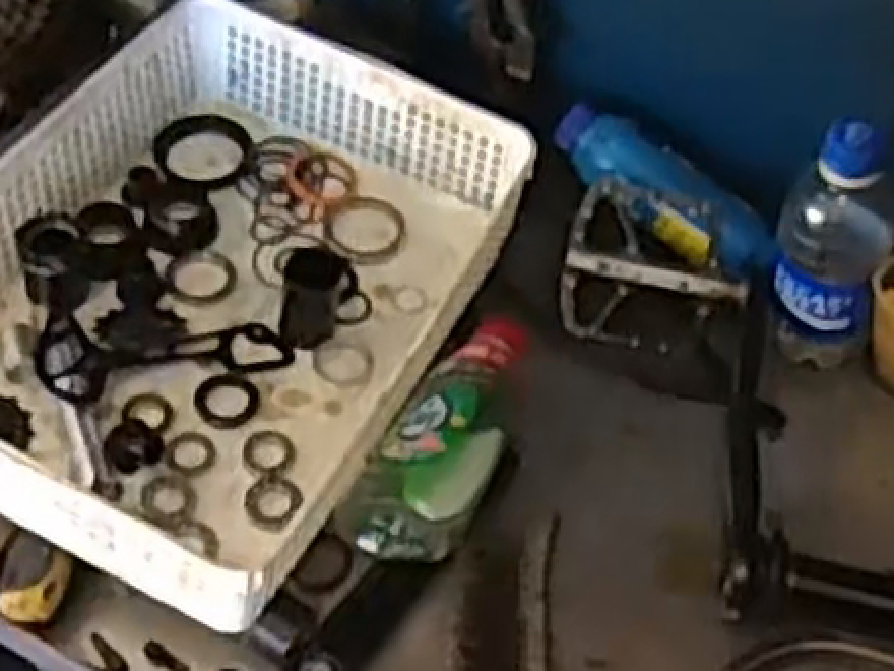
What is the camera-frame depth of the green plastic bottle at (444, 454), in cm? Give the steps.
Edge pixels: (524, 325), (379, 559)
Real size across the line of sight ≈ 15.0 cm
Apparent size = sqrt((524 - 379)^2 + (559 - 325)^2) = 275 px
Focal length ≈ 1400 px
Distance from the camera = focal length * real size / apparent size = 1400 * 15.0 / 275 = 76.4 cm
